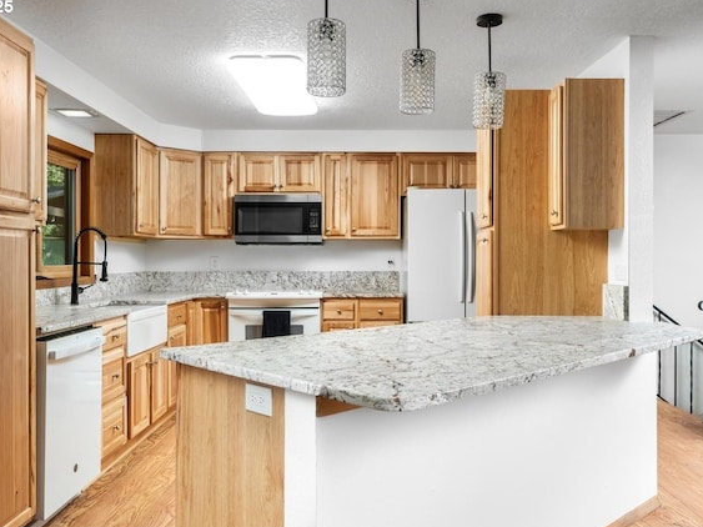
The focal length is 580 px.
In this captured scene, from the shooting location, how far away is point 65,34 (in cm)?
296

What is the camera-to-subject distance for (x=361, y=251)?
553 centimetres

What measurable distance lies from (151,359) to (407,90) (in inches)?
104

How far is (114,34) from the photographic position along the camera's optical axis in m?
2.94

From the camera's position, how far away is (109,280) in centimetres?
458

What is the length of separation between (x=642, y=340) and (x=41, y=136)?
2863mm

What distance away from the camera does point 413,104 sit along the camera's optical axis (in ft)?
7.09

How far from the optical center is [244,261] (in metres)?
5.53

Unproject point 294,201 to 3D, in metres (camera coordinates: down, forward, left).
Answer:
(-0.54, 5.10, 0.51)

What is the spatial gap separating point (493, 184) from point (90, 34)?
2239mm

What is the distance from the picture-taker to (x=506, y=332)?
89.3 inches

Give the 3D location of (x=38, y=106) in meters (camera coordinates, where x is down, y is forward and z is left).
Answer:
(-0.79, 2.92, 1.58)

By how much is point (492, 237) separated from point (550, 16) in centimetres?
113

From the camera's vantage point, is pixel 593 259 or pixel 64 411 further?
pixel 593 259

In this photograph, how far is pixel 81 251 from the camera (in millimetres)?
4272

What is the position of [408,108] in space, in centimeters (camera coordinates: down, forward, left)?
(-59, 218, -22)

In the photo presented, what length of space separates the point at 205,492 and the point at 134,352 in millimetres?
2139

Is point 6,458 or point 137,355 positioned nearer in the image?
point 6,458

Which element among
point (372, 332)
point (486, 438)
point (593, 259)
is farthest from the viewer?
point (593, 259)

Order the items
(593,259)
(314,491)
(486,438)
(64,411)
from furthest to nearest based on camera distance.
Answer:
1. (593,259)
2. (64,411)
3. (486,438)
4. (314,491)

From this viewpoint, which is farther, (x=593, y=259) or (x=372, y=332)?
(x=593, y=259)

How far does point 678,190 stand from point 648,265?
3.00 metres

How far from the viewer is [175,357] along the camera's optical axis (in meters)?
1.68
